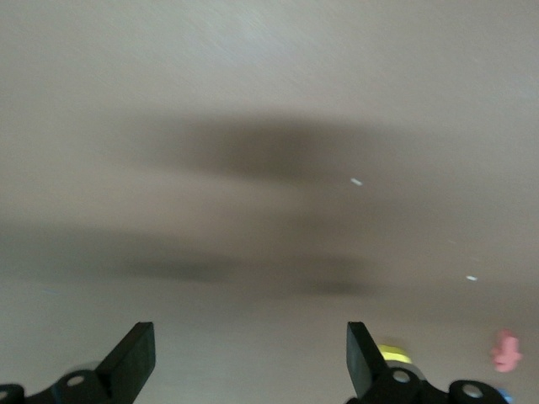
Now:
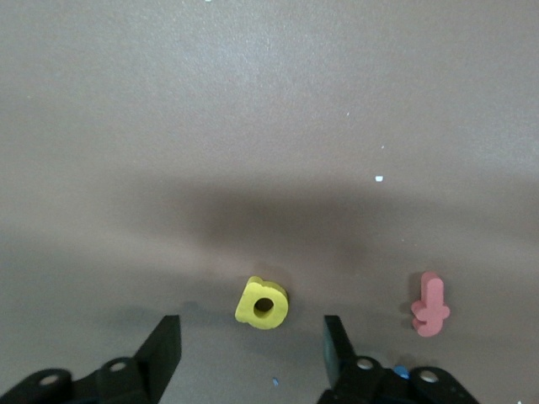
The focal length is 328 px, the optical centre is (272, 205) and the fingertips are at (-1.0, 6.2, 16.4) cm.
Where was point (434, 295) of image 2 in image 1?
[510, 348]
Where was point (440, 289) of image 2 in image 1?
[515, 343]
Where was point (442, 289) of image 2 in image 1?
[517, 343]
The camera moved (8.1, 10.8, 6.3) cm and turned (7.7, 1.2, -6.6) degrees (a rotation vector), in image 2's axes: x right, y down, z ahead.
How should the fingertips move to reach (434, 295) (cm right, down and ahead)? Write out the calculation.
Same point in image 1: (510, 348)
Lens distortion: small
Without the rotation = (510, 348) rotated by (-7.7, -1.2, 6.6) degrees = (496, 430)
Shift in y = 430 − 295 = 135 px
Pixels from centre = 430 − 205 = 225 px
Depth = (focal length × move down − pixels from centre × move ahead) / shift = (328 × 10.8 − 225 × 6.3) / 135 = (3542.4 − 1417.5) / 135 = 2124.9 / 135 = 15.7 cm
Right of the camera = (x − centre x) × depth / focal length = (434 − 272) × 15.7 / 328 = 7.8 cm
Down from the camera = (y − centre y) × depth / focal length = (295 − 205) × 15.7 / 328 = 4.3 cm
Offset = (right, down, depth) − fingertips = (7.8, 4.3, 15.7) − (-1.0, 6.2, 16.4) = (8.8, -1.9, -0.7) cm
Between the fingers? no
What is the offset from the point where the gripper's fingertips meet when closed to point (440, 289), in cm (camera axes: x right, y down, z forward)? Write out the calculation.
Same point in image 1: (515, 343)
Lens distortion: small
Without the rotation = (515, 343) rotated by (-7.7, -1.2, 6.6) degrees = (501, 425)
Shift in y = 425 − 289 = 136 px
Pixels from centre = 425 − 205 = 220 px
Depth = (focal length × move down − pixels from centre × move ahead) / shift = (328 × 10.8 − 220 × 6.3) / 136 = (3542.4 − 1386) / 136 = 2156.4 / 136 = 15.9 cm
Right of the camera = (x − centre x) × depth / focal length = (440 − 272) × 15.9 / 328 = 8.1 cm
Down from the camera = (y − centre y) × depth / focal length = (289 − 205) × 15.9 / 328 = 4.1 cm
Offset = (right, down, depth) − fingertips = (8.1, 4.1, 15.9) − (-1.0, 6.2, 16.4) = (9.1, -2.1, -0.5) cm
Between the fingers? no
